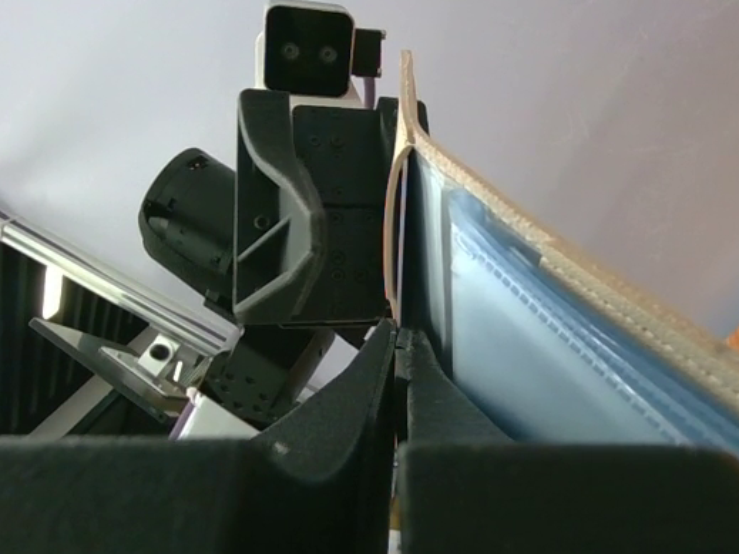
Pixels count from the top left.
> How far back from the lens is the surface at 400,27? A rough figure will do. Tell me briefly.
Roughly 58 cm from the viewpoint.
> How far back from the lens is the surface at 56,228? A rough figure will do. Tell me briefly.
90 cm from the camera.
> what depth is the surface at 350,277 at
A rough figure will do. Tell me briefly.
About 26 cm.
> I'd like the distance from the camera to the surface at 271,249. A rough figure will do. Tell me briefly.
Looks like 24 cm.
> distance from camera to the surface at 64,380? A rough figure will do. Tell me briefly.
Somewhere near 445 cm.
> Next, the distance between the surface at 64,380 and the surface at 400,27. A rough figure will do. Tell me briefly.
Around 451 cm, point to point.
